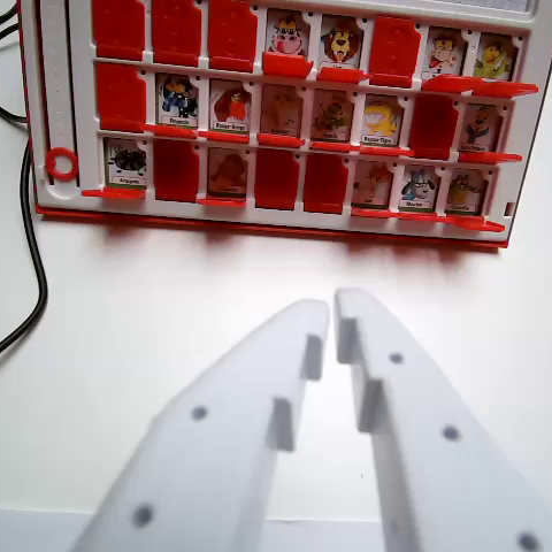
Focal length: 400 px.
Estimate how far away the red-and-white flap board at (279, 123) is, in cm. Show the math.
Real span ~ 30.5 cm
Edge pixels: (31, 123), (537, 123)
Apparent span = 537 - 31 = 506 px
Distance from the camera = focal length * real span / apparent span = 400 * 30.5 / 506 = 24.1 cm
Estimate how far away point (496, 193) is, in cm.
25.8
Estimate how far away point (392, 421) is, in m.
0.06
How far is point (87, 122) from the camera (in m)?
0.24
